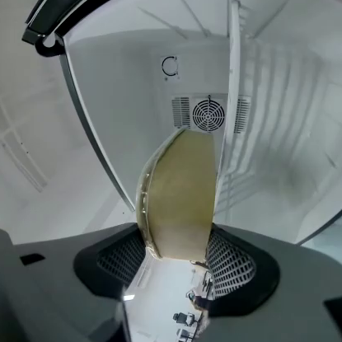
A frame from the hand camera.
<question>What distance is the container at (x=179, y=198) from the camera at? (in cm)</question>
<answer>about 7.4 cm</answer>
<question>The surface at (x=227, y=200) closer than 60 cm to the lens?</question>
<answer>yes</answer>
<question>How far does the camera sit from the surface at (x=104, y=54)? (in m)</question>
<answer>about 0.129 m</answer>
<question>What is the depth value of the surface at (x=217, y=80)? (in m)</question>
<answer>about 0.220 m</answer>
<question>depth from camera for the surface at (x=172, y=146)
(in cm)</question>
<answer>about 8.9 cm</answer>
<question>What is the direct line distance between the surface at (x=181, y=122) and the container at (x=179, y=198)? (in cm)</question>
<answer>about 28.8 cm</answer>
